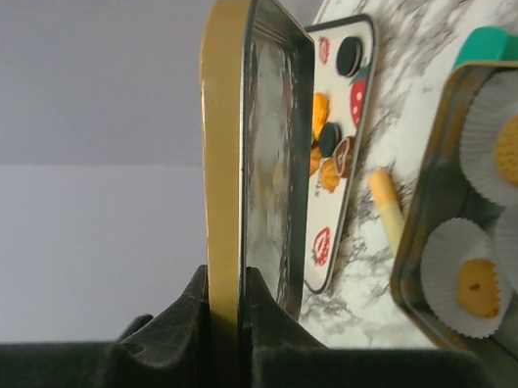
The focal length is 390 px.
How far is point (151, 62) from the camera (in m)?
0.639
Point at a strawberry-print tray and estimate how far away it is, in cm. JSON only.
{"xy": [344, 92], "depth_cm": 49.0}
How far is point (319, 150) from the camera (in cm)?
53.5
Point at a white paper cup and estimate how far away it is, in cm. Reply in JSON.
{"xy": [457, 242], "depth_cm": 29.3}
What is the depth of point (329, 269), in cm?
49.8
